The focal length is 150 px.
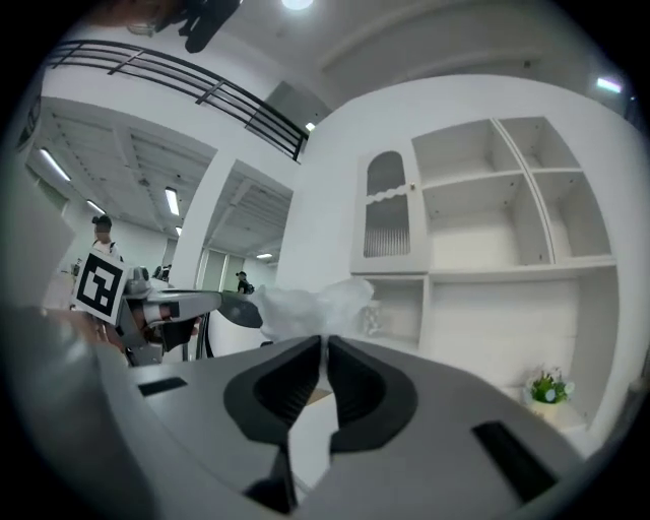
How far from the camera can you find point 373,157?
67.8 cm

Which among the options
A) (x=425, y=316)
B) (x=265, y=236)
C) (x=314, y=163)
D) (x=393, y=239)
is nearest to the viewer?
(x=425, y=316)

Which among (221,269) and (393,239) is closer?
(393,239)

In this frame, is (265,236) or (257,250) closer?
(265,236)

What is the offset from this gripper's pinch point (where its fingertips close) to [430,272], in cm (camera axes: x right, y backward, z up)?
(32.7, -31.8, 1.8)

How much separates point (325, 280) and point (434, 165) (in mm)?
986

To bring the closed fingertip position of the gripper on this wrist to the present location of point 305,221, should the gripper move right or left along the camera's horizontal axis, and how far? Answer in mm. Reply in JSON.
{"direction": "left", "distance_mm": 205}

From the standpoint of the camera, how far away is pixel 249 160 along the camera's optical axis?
1373mm

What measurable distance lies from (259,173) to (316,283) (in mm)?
1391

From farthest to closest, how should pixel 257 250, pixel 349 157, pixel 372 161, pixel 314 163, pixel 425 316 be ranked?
pixel 257 250
pixel 314 163
pixel 349 157
pixel 372 161
pixel 425 316

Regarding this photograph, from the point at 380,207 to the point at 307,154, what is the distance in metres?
1.851

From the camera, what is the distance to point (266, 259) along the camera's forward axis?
5884mm

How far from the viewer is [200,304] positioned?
16.4 cm

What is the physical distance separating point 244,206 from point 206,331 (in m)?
2.561

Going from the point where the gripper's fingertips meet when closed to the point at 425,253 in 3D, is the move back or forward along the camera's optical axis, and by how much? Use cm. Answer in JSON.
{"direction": "forward", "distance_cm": 33.0}

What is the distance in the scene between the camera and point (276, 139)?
1840 mm

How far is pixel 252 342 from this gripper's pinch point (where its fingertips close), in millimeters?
737

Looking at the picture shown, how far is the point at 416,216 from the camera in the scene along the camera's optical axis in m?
0.479

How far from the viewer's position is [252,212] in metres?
2.813

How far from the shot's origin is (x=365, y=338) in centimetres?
54.3

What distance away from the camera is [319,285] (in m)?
1.100

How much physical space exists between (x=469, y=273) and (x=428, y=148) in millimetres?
644

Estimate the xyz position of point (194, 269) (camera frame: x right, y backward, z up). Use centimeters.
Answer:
(-108.4, -102.0, -6.7)

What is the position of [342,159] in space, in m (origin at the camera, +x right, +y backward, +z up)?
(0.146, -1.282, 0.955)

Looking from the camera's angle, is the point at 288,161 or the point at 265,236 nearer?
the point at 288,161

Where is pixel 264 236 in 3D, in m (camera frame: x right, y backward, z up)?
(-1.708, -3.969, 0.689)

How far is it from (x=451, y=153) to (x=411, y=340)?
3.028 feet
